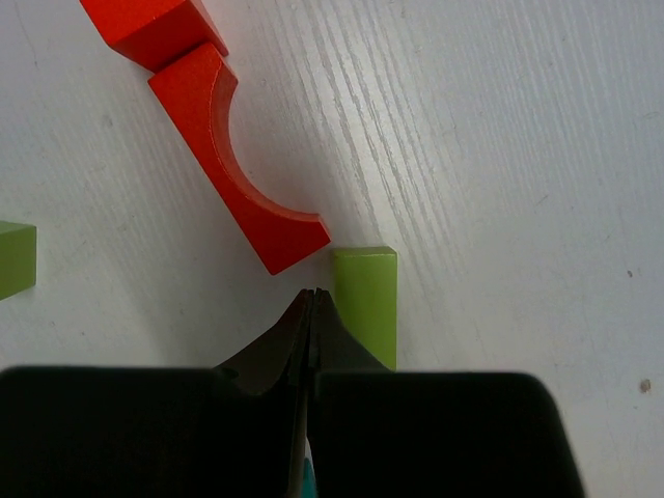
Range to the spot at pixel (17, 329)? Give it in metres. 0.169 m
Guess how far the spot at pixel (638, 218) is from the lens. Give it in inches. 6.6 in
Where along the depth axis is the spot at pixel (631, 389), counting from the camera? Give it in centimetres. 18.5 cm
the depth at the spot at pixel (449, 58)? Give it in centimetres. 15.3 cm
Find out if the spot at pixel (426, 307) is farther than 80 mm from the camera yes
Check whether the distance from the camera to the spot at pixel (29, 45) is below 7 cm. no
